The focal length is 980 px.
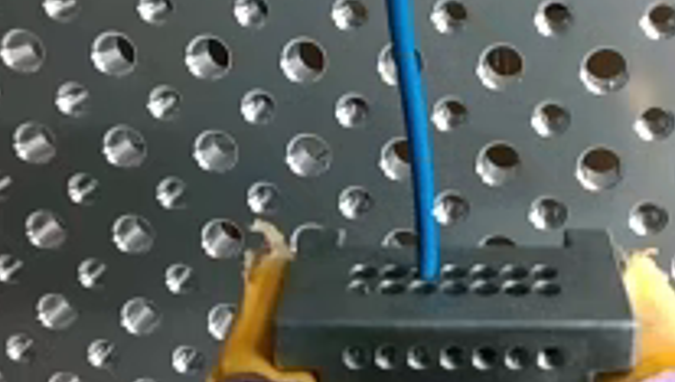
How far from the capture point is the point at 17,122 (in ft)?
0.712

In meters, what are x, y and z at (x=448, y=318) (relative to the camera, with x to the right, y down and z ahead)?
(0.013, 0.015, 0.118)

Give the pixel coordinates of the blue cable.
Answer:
[402, 17]

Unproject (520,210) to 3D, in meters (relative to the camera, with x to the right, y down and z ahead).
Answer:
(0.037, 0.004, 0.198)

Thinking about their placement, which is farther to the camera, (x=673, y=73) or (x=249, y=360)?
(x=673, y=73)

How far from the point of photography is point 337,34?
194 mm

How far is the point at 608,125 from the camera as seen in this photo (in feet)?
0.615

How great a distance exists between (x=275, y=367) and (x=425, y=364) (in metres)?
0.019

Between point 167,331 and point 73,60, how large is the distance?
0.063 meters

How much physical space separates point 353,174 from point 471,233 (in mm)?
27

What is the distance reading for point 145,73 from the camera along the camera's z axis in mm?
206

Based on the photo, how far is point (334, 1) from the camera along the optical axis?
192mm

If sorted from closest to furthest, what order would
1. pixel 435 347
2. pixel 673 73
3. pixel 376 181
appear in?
pixel 435 347 → pixel 673 73 → pixel 376 181

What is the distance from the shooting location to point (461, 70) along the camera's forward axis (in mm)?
191

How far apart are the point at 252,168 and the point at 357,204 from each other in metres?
0.023

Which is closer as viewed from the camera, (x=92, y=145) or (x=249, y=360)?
(x=249, y=360)

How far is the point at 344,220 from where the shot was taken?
0.208 meters

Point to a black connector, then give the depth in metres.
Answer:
[454, 305], 0.120 metres

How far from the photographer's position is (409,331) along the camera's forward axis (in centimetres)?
11.8
